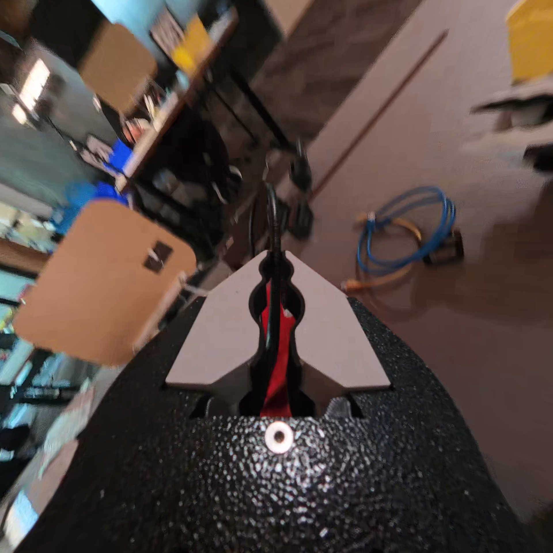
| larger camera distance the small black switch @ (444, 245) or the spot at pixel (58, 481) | The spot at pixel (58, 481). |
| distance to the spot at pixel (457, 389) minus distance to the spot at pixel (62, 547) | 261 mm. |
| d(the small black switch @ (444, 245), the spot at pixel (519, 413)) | 213 mm. |
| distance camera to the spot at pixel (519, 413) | 259 mm. |
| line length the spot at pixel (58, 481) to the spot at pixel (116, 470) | 609 mm. |
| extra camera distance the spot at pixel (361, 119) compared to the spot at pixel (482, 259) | 285 mm. |
